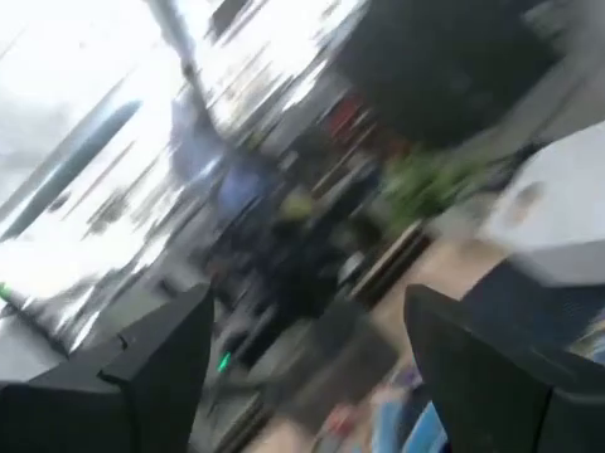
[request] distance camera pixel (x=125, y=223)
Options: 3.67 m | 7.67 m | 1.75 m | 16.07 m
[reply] 3.67 m
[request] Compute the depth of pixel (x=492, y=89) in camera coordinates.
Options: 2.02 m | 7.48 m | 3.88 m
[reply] 3.88 m
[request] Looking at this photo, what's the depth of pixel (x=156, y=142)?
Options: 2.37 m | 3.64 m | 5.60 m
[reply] 3.64 m
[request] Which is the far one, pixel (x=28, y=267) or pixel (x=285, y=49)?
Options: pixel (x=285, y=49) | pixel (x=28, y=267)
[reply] pixel (x=285, y=49)
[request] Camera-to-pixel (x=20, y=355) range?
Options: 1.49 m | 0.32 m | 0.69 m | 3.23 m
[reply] 3.23 m
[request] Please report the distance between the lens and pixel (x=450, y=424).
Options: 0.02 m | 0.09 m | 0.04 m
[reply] 0.09 m
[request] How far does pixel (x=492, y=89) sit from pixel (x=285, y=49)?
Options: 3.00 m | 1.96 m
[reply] 1.96 m
